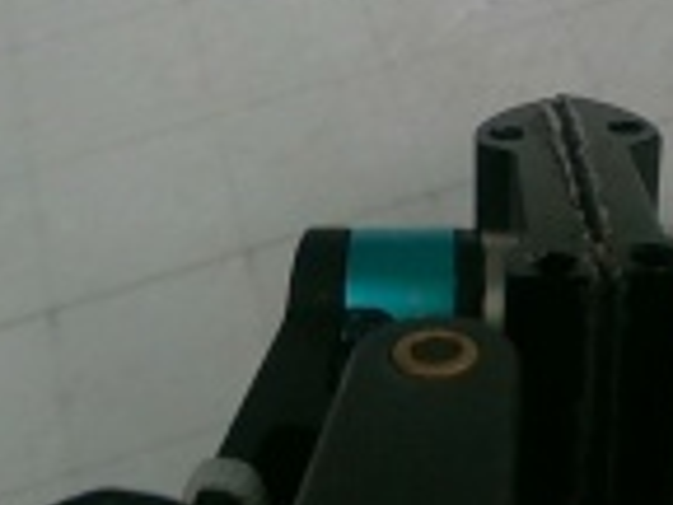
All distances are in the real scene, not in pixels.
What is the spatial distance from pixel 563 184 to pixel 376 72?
0.175ft

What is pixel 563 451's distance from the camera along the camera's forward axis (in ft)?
0.24

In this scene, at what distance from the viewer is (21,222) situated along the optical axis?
0.13m

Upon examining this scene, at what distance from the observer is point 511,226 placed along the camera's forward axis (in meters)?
0.09

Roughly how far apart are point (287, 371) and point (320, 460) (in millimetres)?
17

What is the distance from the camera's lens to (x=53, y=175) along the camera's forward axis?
0.431 ft

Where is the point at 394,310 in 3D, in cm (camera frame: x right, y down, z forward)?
(0.5, 0.4, 7.8)

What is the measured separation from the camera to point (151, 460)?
11.6 cm

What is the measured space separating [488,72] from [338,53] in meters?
0.02

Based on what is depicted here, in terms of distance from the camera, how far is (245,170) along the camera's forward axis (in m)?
0.13

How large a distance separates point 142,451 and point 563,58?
0.07 metres

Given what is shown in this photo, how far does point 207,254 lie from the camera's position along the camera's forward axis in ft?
0.41

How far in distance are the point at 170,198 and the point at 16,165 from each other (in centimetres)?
2.1

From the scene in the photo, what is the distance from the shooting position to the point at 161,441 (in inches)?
4.57

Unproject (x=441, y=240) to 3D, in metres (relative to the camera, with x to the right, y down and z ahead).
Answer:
(0.008, -0.001, 0.080)

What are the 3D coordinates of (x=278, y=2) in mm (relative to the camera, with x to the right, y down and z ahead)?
(-8, -34, 137)

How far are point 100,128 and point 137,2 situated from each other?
20 mm

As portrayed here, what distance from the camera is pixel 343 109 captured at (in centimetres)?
12.9
